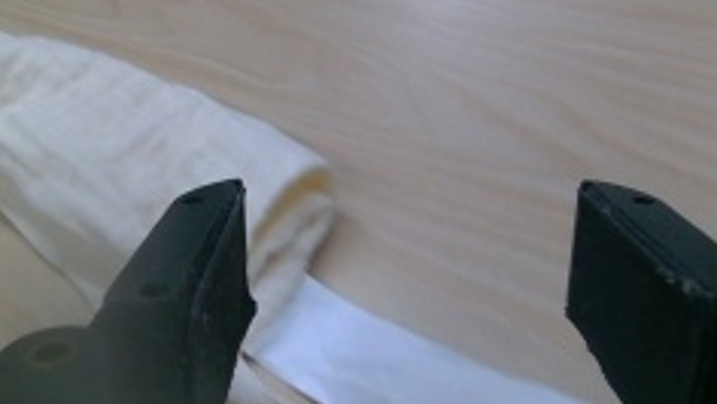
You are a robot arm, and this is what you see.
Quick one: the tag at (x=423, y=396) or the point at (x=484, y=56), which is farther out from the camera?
the point at (x=484, y=56)
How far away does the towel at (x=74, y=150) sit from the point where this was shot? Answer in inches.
8.9 in
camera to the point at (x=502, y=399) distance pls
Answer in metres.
0.166 m
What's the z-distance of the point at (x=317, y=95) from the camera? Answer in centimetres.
25.4 cm
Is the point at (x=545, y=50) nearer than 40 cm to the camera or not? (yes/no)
yes
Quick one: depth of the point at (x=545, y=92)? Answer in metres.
0.231 m
